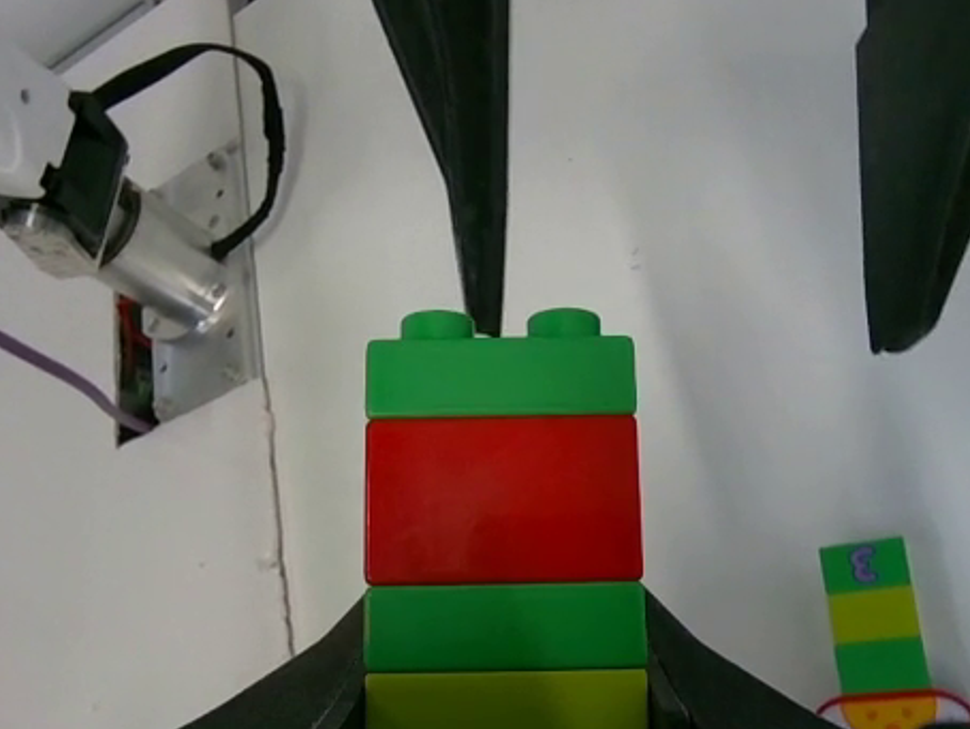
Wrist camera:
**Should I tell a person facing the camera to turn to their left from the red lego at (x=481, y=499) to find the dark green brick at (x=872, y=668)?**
yes

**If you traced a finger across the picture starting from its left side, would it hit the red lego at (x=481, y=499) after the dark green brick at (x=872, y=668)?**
no

